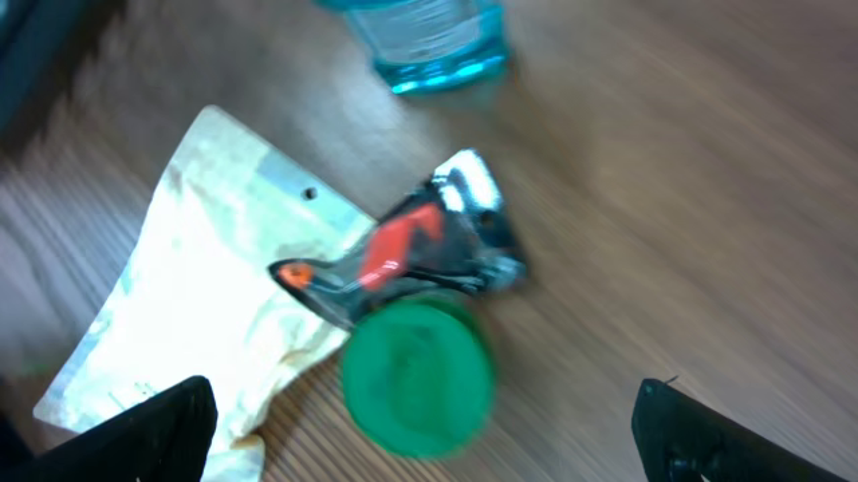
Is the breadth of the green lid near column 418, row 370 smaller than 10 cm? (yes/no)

Yes

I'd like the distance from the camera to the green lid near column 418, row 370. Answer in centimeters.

18.3 cm

